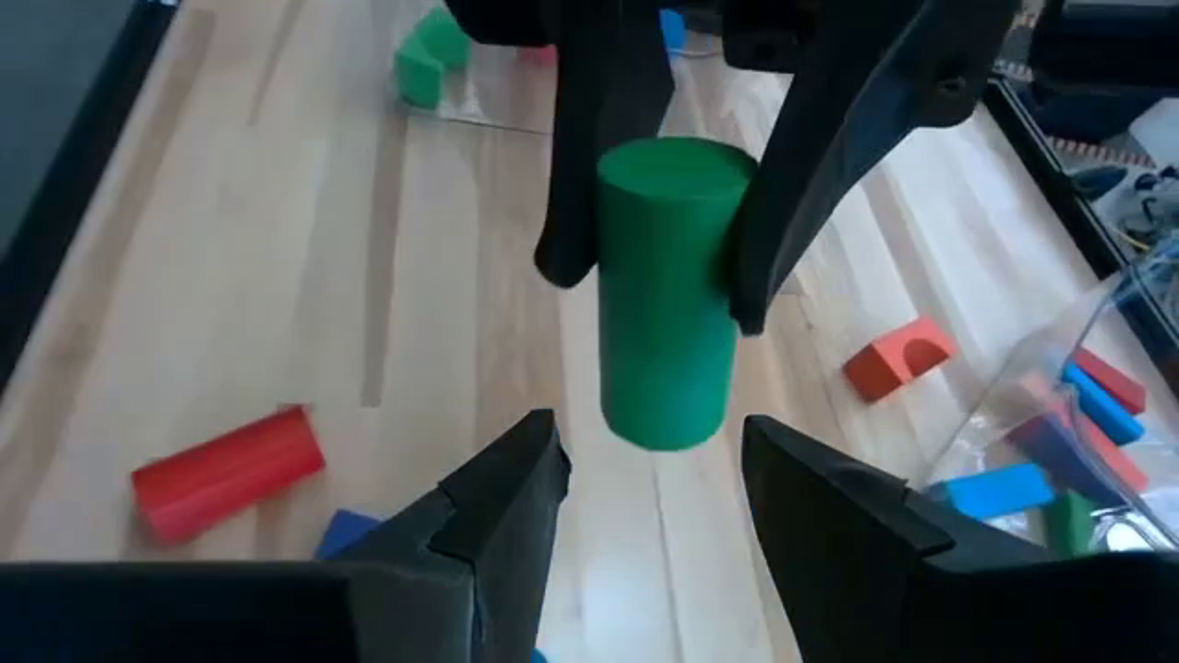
the red cylinder at (207,481) - width: 0.027 metres
camera proximity the green cylinder at (673,181) vs the red cylinder at (207,481): The green cylinder
the green cylinder at (673,181) distance from the red cylinder at (207,481): 0.207 metres
